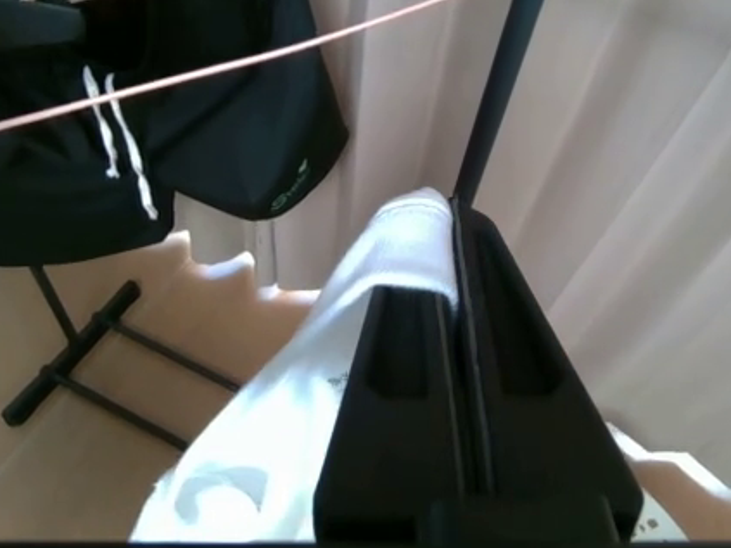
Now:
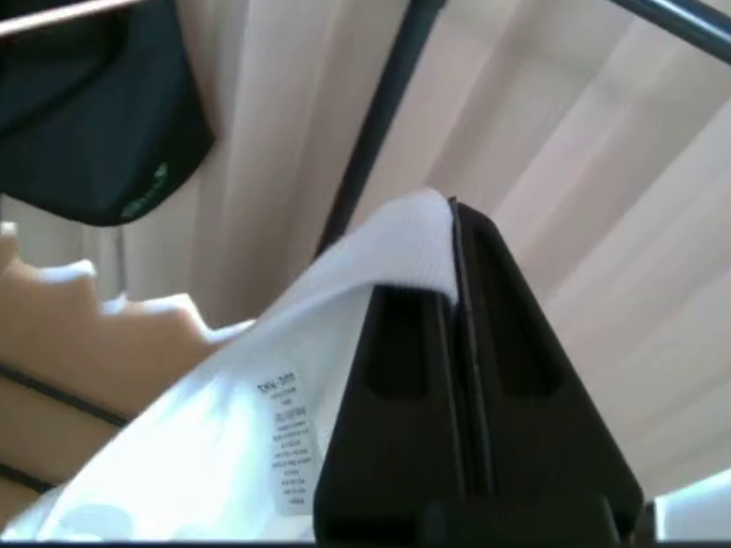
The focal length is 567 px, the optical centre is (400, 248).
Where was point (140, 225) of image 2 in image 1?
[289, 220]
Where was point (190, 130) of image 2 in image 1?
[327, 127]
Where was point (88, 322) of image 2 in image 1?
[248, 310]
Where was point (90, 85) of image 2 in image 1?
[243, 90]
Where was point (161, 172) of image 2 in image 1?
[303, 167]
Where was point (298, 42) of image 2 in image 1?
[422, 37]
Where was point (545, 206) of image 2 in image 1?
[685, 182]
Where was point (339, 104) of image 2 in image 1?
[464, 94]
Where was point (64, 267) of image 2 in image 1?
[223, 266]
